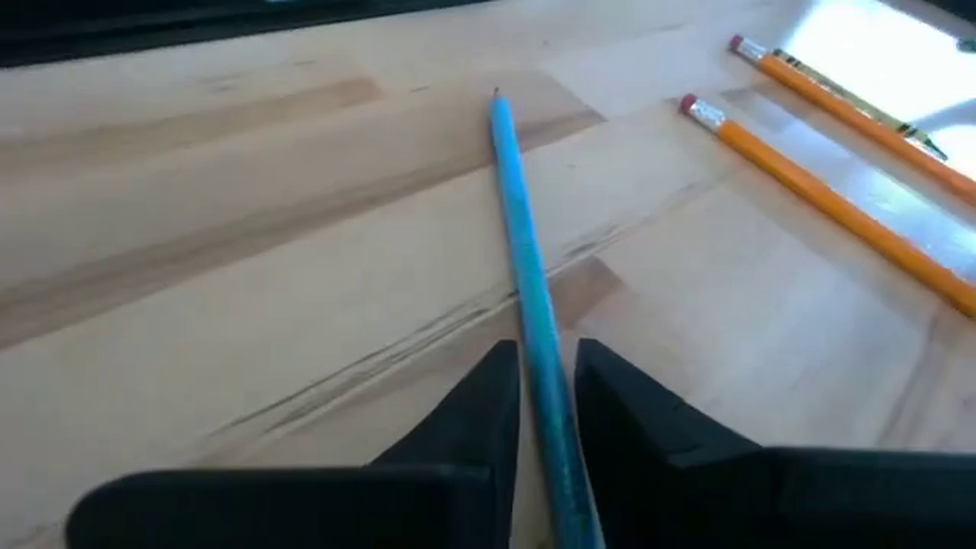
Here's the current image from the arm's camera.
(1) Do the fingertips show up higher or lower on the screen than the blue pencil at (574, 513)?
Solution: higher
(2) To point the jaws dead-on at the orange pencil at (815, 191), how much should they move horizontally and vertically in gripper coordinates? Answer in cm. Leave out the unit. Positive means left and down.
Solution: (-10.3, -2.2)
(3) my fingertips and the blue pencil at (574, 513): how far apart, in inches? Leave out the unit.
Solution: 1.2
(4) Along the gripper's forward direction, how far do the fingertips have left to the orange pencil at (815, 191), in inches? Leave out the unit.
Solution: 3.2
